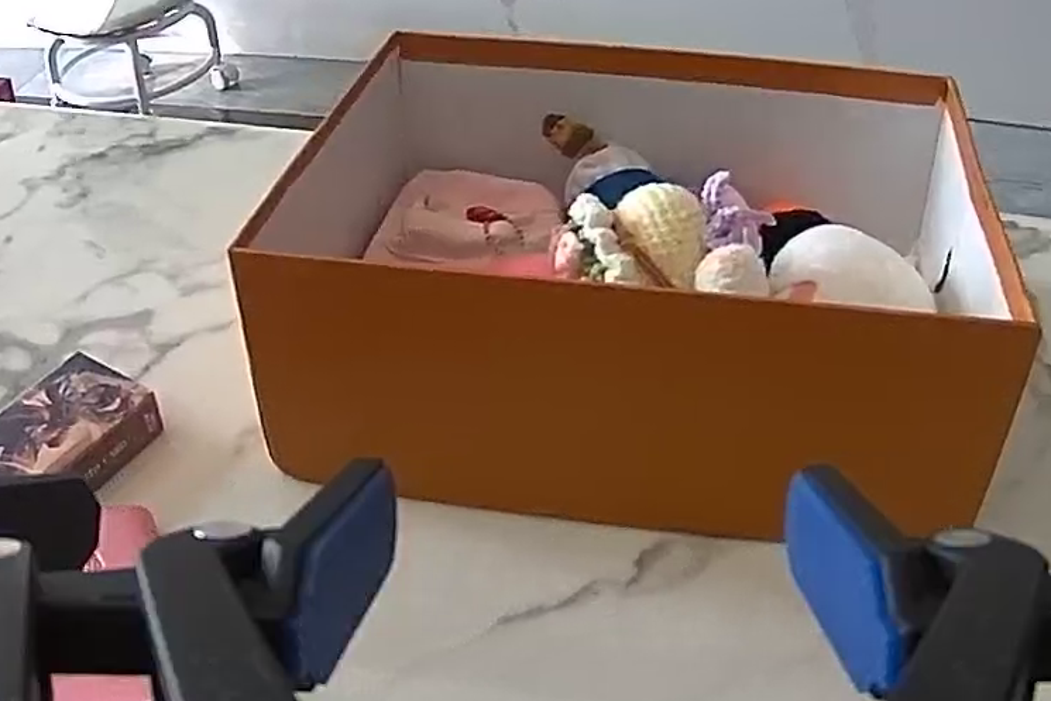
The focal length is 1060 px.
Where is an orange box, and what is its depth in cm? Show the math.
Position in the image: (508, 394)
Edge pixels: (230, 252), (1035, 323)
Apparent span = sqrt((1035 - 230)^2 + (323 - 252)^2) = 808 px
True span ≈ 28.6 cm
Depth = focal length * true span / apparent span = 1060 * 28.6 / 808 = 37.5 cm
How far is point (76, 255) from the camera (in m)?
0.564
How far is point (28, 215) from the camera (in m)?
0.600
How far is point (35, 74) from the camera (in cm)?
170.6
